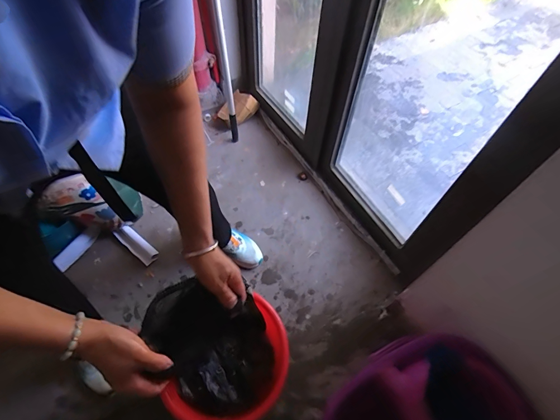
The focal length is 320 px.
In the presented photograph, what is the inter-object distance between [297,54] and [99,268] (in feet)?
5.775

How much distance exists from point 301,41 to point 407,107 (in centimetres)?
86.0

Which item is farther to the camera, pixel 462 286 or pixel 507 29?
pixel 507 29

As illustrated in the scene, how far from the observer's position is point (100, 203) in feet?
3.404

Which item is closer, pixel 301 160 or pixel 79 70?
pixel 79 70

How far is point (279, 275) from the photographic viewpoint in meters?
1.131

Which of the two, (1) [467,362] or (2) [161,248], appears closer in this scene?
(1) [467,362]

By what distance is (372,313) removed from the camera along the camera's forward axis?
41.97 inches

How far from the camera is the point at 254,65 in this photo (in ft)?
4.835

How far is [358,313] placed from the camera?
3.495 feet

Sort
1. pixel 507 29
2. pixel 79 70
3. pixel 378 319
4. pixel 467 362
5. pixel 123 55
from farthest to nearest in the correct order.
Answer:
pixel 507 29, pixel 378 319, pixel 467 362, pixel 123 55, pixel 79 70

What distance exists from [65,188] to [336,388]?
1.008 metres

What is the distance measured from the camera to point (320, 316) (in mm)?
1059

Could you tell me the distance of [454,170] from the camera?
1442 millimetres

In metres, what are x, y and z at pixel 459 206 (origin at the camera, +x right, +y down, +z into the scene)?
(0.487, -0.008, 0.913)

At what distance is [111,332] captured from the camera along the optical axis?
1.231 feet

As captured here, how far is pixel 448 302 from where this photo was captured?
0.852 meters

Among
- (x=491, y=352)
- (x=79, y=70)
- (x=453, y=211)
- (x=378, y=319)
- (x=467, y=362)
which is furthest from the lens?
(x=378, y=319)

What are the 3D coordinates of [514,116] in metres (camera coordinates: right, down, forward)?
(0.467, -0.188, 0.677)

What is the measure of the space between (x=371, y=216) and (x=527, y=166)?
515mm

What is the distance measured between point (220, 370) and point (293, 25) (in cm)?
200.7

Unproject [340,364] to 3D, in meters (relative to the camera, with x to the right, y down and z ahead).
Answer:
(0.181, 0.469, 0.981)

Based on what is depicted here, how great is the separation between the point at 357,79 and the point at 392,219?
55.9 cm
